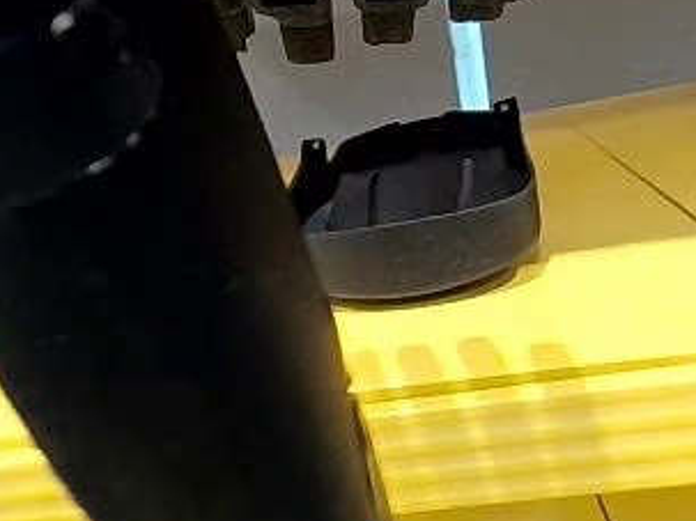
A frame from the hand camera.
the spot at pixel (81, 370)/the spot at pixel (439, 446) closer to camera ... spot at pixel (81, 370)
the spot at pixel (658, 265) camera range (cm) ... 28.2
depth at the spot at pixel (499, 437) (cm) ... 21.6
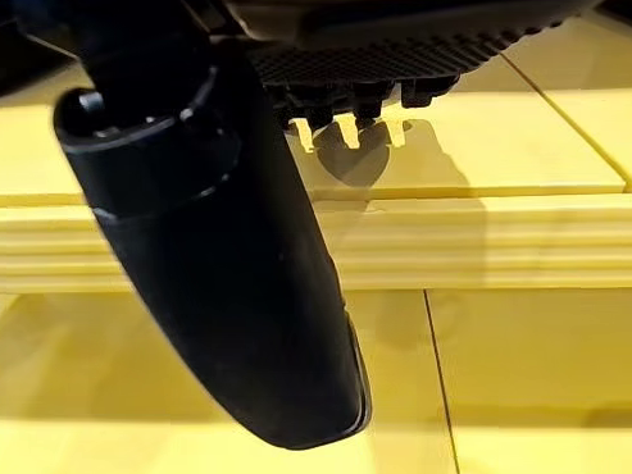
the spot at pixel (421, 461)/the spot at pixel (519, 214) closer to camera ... spot at pixel (519, 214)
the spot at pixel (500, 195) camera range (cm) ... 12.1
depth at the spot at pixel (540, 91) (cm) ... 17.6
